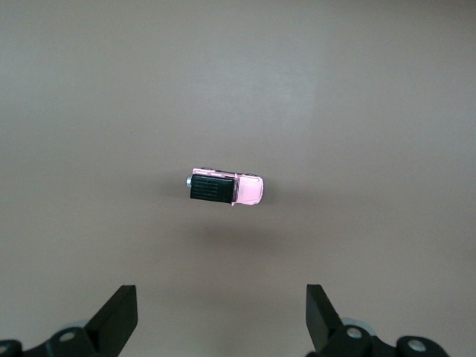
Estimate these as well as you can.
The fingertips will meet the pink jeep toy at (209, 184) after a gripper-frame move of 4 cm left, 3 cm up and 31 cm forward.
